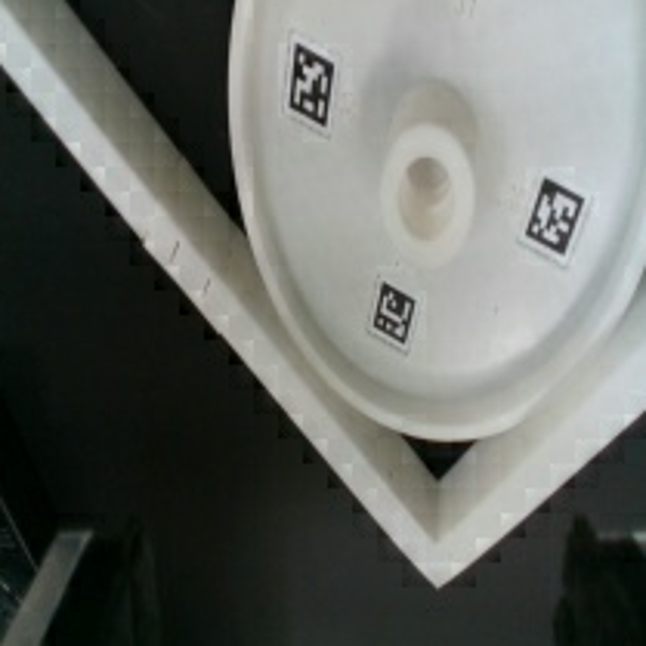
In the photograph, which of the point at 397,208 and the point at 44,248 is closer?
the point at 397,208

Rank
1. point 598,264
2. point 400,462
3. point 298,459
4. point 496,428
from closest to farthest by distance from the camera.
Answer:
point 598,264 < point 496,428 < point 400,462 < point 298,459

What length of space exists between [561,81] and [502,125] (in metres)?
0.026

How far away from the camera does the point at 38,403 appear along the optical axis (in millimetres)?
410

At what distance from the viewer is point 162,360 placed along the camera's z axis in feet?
1.161

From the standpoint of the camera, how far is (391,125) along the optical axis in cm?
23.7

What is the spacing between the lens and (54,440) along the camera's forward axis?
0.423 m

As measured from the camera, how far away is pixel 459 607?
0.371 meters

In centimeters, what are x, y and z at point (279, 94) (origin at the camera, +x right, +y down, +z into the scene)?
(-2.2, -6.6, 25.1)

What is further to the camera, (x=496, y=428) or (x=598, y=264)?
(x=496, y=428)

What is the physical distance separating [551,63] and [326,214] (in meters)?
0.119

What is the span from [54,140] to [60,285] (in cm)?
7.0

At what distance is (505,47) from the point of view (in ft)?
0.709

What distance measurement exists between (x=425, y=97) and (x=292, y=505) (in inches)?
8.56

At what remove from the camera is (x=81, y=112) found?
25.5cm

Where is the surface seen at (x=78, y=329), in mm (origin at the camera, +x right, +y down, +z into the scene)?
(-179, 2, 364)

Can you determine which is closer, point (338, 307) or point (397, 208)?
point (397, 208)

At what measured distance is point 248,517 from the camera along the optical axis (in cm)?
39.6

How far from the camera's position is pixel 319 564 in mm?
395

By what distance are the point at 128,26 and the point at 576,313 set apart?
251mm

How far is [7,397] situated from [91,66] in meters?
0.235

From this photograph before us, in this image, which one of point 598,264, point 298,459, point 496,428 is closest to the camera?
point 598,264

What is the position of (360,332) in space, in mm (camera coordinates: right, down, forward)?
(22, 3, 294)
